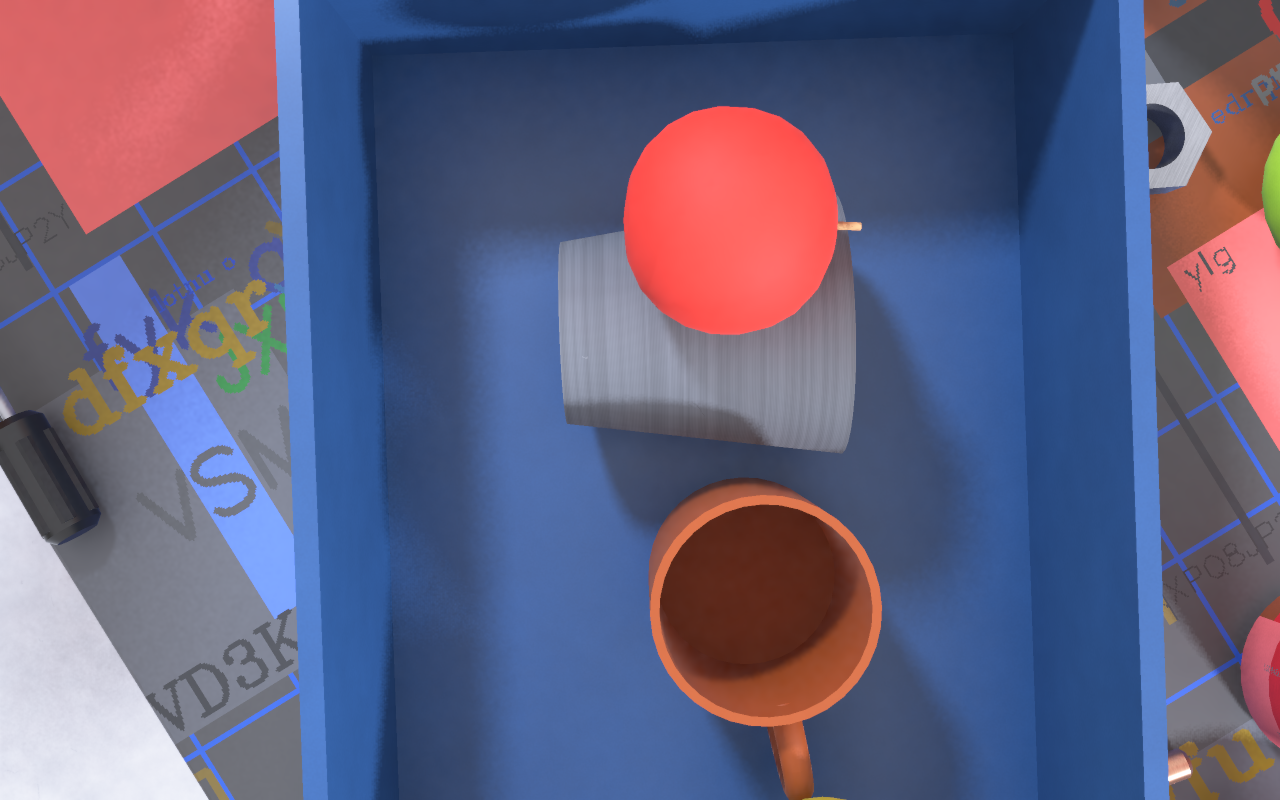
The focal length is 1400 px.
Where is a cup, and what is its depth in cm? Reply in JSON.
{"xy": [700, 370], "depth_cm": 45.6}
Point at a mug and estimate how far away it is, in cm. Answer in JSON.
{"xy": [763, 611], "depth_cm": 53.3}
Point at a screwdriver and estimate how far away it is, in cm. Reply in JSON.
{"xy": [44, 476], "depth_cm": 51.7}
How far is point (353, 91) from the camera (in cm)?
49.7
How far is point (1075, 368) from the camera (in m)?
0.47
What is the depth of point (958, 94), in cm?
53.6
